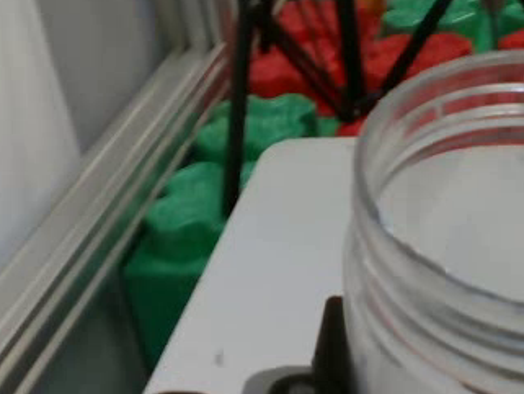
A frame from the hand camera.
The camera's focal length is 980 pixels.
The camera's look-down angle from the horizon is 29°.
